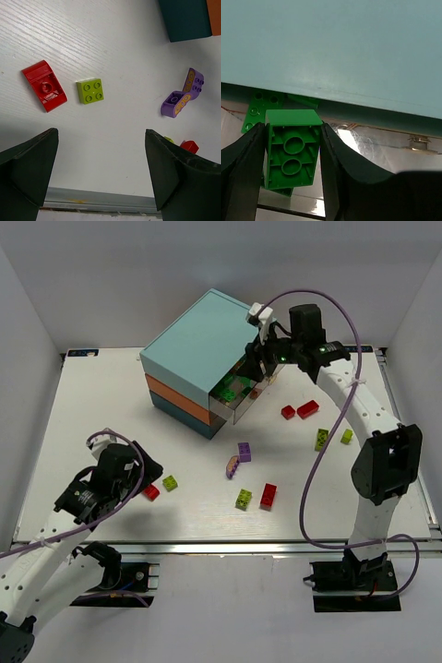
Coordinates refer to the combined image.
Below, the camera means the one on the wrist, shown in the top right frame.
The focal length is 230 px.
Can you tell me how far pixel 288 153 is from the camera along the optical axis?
0.13m

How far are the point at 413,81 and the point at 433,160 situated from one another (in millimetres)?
272

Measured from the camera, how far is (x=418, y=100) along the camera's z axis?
179 millimetres

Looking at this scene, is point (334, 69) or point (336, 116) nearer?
point (334, 69)

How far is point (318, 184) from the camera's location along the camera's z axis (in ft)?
1.24

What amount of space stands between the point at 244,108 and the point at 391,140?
0.20 metres

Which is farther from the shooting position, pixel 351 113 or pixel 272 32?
pixel 351 113

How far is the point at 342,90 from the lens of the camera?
0.573 feet

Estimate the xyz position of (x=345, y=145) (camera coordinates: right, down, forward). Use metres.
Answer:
(0.006, 0.016, 0.109)

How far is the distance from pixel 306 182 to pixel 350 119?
111 mm

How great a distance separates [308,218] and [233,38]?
0.982 ft

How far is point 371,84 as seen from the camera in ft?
0.58

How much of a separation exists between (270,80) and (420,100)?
112mm

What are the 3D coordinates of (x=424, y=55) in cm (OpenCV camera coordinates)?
(7.2, -4.3, 18.8)

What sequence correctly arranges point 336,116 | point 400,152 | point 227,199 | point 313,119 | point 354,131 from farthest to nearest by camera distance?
1. point 400,152
2. point 354,131
3. point 336,116
4. point 313,119
5. point 227,199

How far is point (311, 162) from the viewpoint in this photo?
14.1 cm

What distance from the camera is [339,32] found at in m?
0.18

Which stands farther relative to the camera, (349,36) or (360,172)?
(349,36)

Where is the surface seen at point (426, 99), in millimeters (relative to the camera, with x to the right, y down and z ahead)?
(70, -9, 180)

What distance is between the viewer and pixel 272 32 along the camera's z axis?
0.585ft

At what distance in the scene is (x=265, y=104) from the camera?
8.97 inches

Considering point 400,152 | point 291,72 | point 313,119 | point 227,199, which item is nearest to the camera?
point 227,199

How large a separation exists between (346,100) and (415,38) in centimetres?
7.7
